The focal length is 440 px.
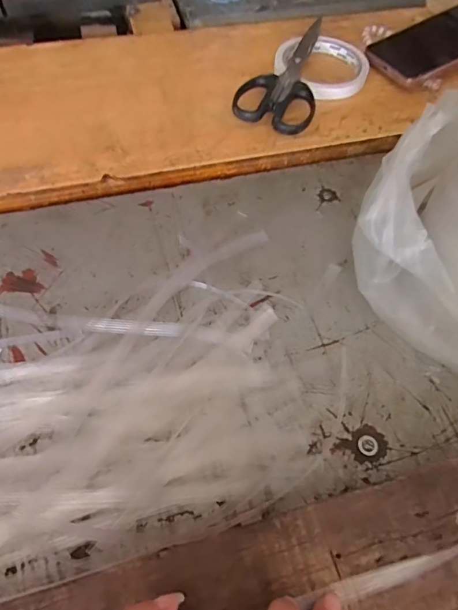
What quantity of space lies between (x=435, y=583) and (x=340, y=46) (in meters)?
0.486

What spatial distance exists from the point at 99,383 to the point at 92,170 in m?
0.193

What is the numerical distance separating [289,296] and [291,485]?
13.3 centimetres

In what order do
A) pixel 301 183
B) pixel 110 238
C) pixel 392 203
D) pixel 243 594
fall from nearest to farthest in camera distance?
pixel 243 594, pixel 392 203, pixel 110 238, pixel 301 183

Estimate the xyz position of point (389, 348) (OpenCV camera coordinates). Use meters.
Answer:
(0.113, 0.031, 0.311)

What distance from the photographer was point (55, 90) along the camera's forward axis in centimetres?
42.5

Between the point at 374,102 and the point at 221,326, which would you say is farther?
the point at 374,102

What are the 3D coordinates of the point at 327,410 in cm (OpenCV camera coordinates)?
(6.4, 6.9, 28.4)

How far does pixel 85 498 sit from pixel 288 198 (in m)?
0.275

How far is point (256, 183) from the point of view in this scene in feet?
1.277

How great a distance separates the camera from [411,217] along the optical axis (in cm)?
27.7

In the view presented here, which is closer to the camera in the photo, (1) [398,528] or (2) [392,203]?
(1) [398,528]

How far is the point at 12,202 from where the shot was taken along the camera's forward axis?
1.176 ft

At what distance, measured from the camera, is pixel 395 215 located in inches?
10.96

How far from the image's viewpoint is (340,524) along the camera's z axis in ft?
0.678

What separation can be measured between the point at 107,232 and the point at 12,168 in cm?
10.0

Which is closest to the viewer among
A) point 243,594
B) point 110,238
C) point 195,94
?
point 243,594

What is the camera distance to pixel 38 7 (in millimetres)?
498

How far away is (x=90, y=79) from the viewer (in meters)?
0.437

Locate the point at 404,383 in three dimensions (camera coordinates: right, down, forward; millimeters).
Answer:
(119, 53, 297)

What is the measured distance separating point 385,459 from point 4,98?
1.477ft

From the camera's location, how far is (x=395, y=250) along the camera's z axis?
27.9 cm

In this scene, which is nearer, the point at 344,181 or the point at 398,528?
the point at 398,528
